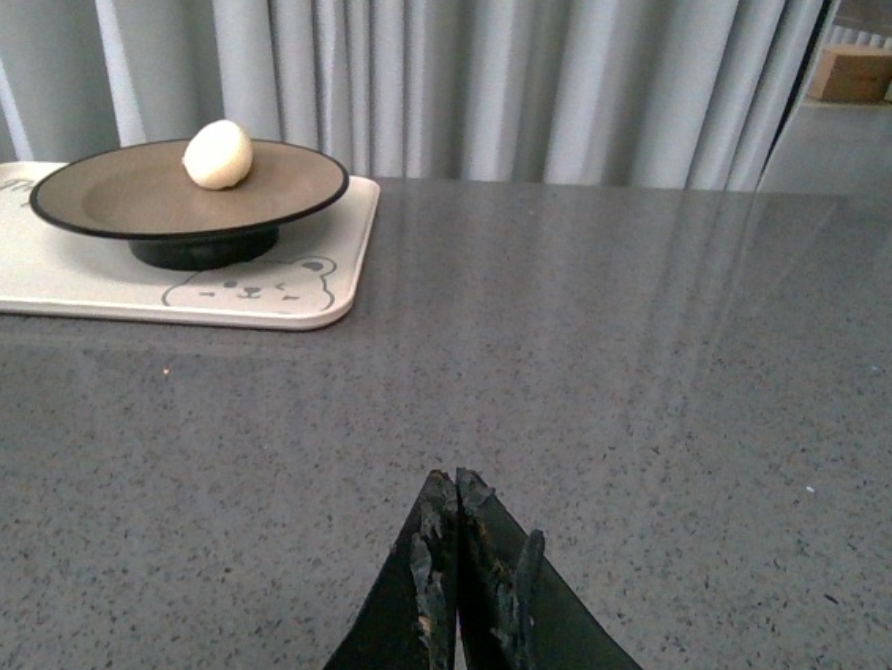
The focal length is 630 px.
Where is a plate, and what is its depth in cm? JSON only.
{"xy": [136, 195], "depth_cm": 50.2}
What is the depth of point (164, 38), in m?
0.603
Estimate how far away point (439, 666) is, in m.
0.061
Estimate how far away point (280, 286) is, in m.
0.435
